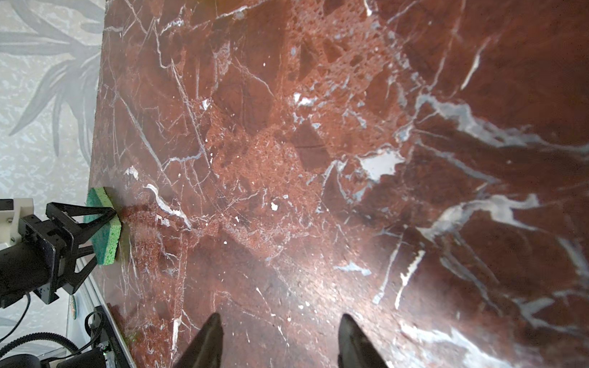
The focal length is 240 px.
Which is nearer to the camera, would you say: the surface at [98, 137] or the surface at [267, 361]? the surface at [267, 361]
Which one is closer to the lens, the surface at [52, 75] or the surface at [254, 208], in this image? the surface at [254, 208]
Compare the surface at [78, 37] with the surface at [360, 127]: which one is closer to the camera? the surface at [360, 127]
If I'm looking through this camera, how far away is the surface at [503, 97]? 10.7 cm
